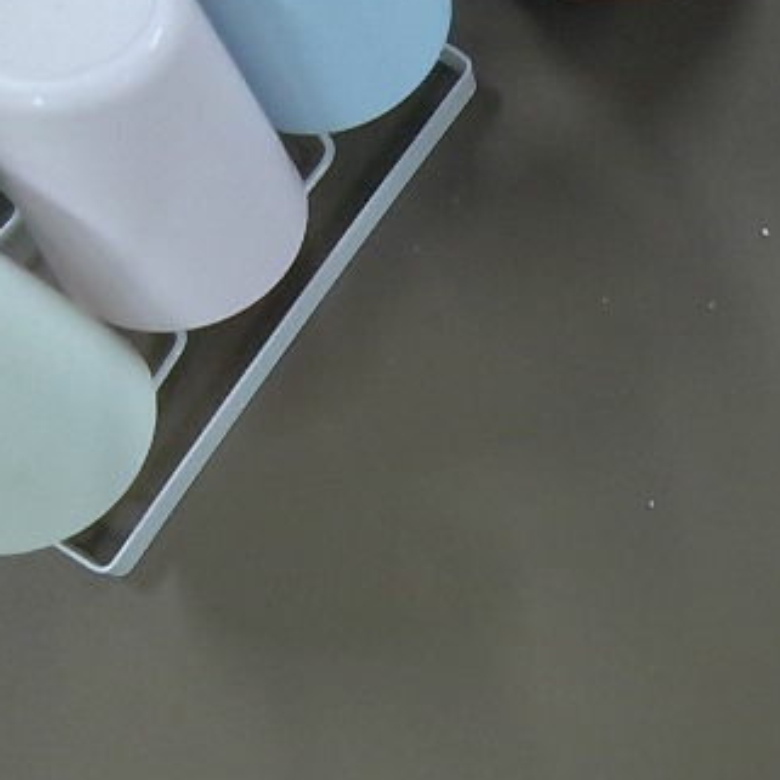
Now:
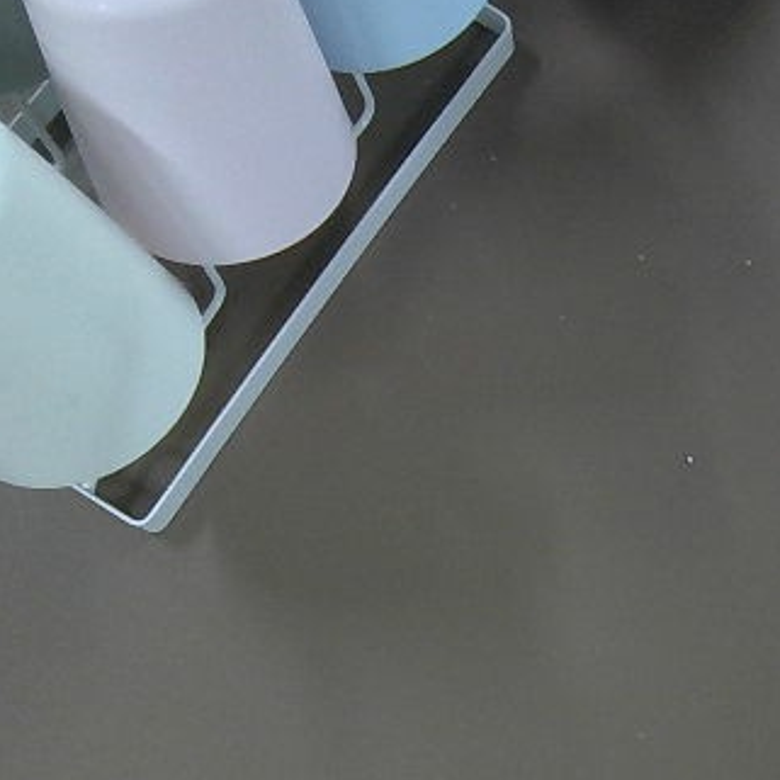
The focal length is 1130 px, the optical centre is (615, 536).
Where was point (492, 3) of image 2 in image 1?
[452, 44]
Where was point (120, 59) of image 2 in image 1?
[57, 146]
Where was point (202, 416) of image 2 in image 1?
[166, 461]
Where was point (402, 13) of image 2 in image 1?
[350, 75]
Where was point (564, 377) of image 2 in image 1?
[527, 421]
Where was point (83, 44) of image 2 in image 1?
[20, 132]
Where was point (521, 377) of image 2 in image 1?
[483, 421]
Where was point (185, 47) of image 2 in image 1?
[122, 132]
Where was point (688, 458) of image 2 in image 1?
[650, 502]
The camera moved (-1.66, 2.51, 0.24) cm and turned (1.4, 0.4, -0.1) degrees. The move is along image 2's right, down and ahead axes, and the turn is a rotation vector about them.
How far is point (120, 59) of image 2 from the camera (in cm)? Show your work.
Same point in image 1: (57, 146)
Lens distortion: small
Without the rotation = (57, 146) rotated by (-1.4, -0.4, 0.1) degrees = (52, 174)
Shift in y = 174 - 59 = 115 px
Pixels from centre = 174 - 536 = -362 px
Depth = (focal length · move down - pixels from centre · move ahead) / shift = (1130 · 2.51 - (-362) · 0.24) / 115 = (2836.3 - (-86.88)) / 115 = 2923.18 / 115 = 25.4 cm
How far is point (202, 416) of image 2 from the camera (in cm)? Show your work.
Same point in image 1: (166, 461)
Lens distortion: small
Without the rotation = (166, 461) rotated by (-1.4, -0.4, 0.1) degrees = (158, 488)
Shift in y = 488 - 416 = 72 px
Pixels from centre = 488 - 536 = -48 px
Depth = (focal length · move down - pixels from centre · move ahead) / shift = (1130 · 2.51 - (-48) · 0.24) / 72 = (2836.3 - (-11.52)) / 72 = 2847.82 / 72 = 39.6 cm
